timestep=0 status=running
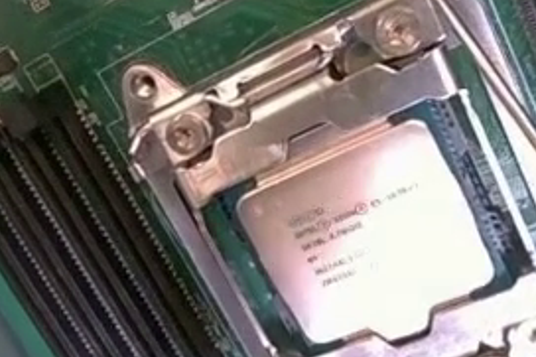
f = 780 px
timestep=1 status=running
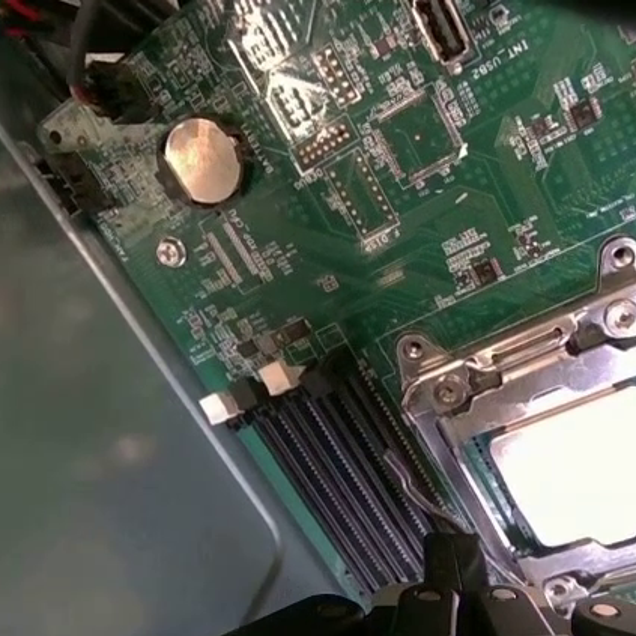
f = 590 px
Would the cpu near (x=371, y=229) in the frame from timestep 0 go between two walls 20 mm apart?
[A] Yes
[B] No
B
